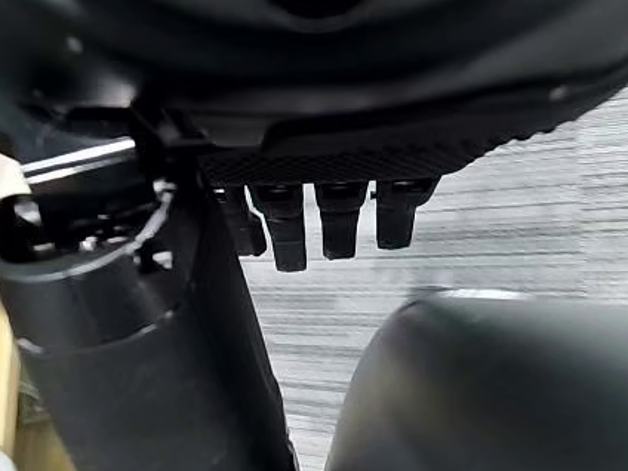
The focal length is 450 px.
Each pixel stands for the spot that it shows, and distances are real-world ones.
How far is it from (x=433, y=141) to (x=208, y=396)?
0.164 ft

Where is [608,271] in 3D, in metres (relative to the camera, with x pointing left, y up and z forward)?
(-0.347, -0.045, 0.555)

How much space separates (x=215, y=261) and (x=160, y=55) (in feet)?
0.092

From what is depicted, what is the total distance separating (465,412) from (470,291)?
0.525m

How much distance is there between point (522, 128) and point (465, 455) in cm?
6.1

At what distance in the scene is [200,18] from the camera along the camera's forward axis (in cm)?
4.7

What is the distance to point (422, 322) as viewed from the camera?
121 mm

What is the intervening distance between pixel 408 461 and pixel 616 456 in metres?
0.036

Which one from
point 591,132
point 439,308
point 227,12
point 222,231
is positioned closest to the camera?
point 227,12

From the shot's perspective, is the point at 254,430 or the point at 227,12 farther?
the point at 254,430

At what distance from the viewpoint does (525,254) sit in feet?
1.917

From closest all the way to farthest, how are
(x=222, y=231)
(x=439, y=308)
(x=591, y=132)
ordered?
(x=222, y=231), (x=439, y=308), (x=591, y=132)

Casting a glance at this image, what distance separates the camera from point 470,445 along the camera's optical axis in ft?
0.286

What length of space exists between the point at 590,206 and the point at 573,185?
0.105 ft

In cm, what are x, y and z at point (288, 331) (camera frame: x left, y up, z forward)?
(4.0, -14.3, 65.8)

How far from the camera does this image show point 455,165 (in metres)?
0.078

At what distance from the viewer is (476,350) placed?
11.0 cm

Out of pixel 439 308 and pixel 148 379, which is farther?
pixel 439 308

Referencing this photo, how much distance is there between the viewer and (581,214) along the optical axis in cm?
57.9

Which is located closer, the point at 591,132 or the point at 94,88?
the point at 94,88

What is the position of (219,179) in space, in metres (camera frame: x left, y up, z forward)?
(0.016, 0.009, 0.076)

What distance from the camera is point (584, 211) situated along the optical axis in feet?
1.900

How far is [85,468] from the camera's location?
6.5cm
